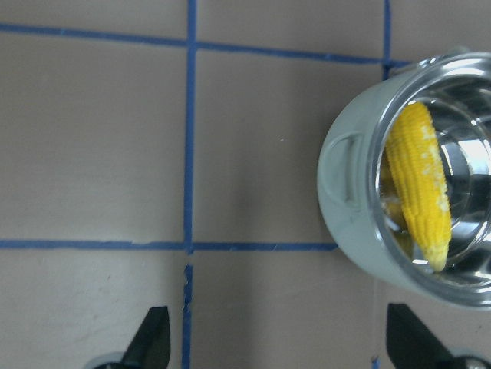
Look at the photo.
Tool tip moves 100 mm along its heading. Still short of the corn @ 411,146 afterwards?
yes

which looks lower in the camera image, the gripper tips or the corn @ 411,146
the gripper tips

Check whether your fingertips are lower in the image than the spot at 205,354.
no

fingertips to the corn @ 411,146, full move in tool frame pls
right by 5.9 in, up by 2.9 in, forward by 8.2 in

